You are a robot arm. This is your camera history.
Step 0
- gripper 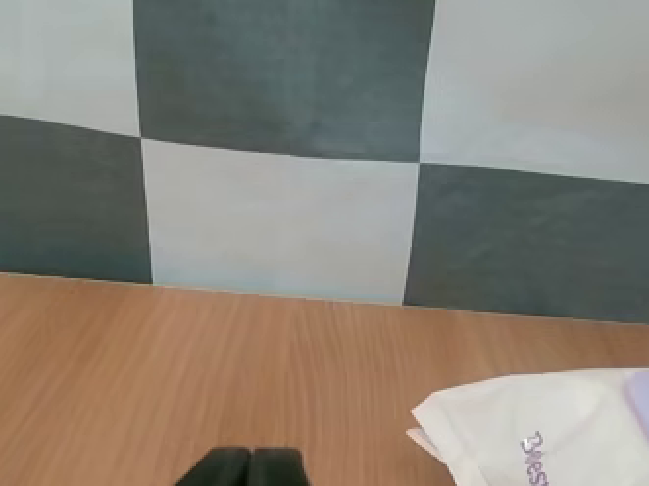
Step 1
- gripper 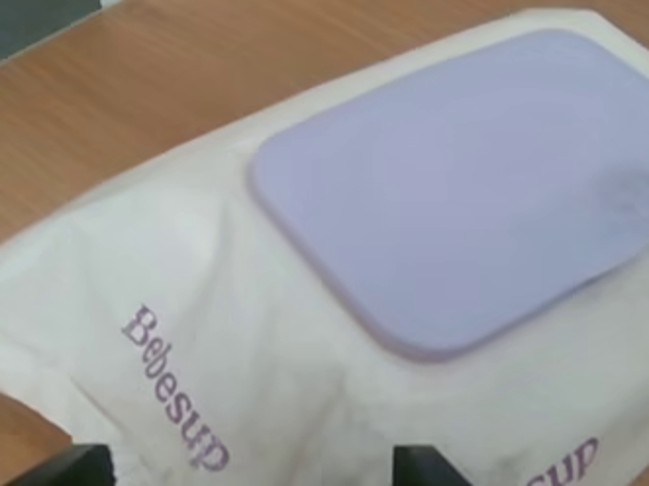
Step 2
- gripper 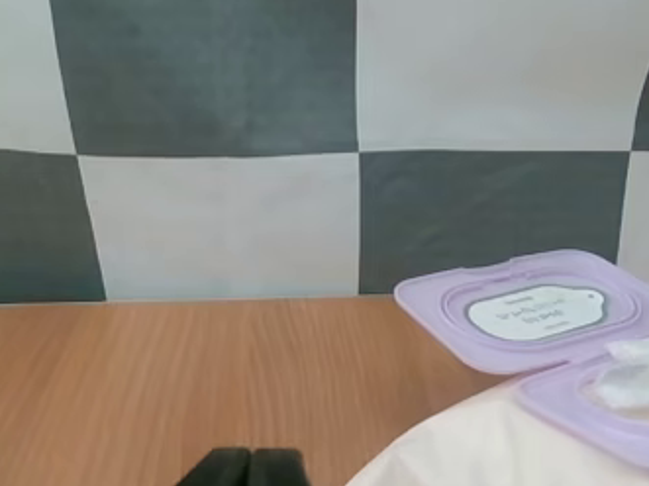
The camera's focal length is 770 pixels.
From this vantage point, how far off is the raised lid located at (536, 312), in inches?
11.9 inches.
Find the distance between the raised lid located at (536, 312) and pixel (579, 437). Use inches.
3.5 inches.
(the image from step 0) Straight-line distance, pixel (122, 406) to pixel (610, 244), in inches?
11.1 inches.
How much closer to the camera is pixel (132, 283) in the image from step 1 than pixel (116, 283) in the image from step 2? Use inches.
12.0 inches.
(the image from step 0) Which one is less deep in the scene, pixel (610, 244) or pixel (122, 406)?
Pixel (122, 406).
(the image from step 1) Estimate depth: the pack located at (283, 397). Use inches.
5.6 inches.
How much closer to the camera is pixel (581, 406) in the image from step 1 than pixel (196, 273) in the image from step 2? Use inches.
12.0 inches.
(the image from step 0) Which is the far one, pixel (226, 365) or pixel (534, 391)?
Pixel (226, 365).
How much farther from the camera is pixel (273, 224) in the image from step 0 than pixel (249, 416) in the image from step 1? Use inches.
11.7 inches.
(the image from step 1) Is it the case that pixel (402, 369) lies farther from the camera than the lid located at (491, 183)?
No.
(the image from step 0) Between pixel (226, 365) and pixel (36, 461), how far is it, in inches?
4.1 inches.
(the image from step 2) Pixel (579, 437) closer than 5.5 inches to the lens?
No.
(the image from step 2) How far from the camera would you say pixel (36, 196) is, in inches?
17.0 inches.
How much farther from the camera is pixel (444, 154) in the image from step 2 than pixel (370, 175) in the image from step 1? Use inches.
10.3 inches.
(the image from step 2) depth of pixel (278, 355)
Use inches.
15.8 inches.
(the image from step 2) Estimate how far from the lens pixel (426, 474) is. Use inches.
9.3 inches.
